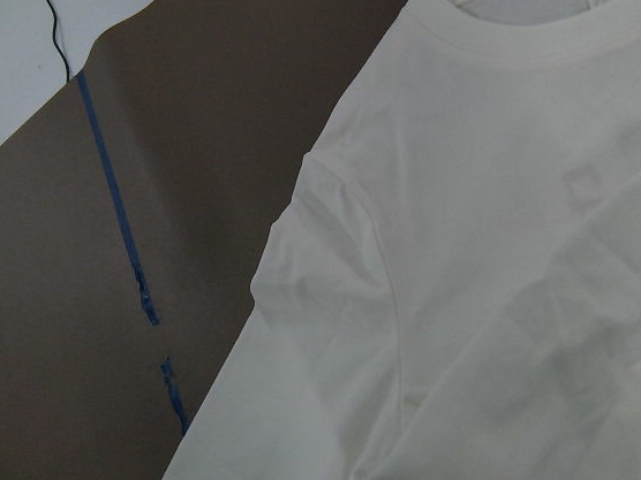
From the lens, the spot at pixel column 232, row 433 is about 372 millimetres away.
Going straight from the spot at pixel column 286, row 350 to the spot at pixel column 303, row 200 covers 102 millimetres.
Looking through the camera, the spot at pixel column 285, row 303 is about 352 millimetres away.
